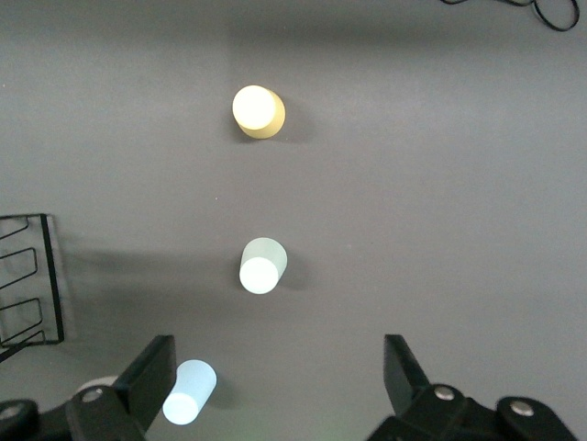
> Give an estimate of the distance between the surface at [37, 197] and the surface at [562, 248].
88.2 cm
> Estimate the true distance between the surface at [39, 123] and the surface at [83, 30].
16.1 cm
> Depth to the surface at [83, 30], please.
53.6 cm
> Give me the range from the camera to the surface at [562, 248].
58.9 cm
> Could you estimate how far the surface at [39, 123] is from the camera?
56.3 cm
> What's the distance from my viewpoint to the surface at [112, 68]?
54.6 cm
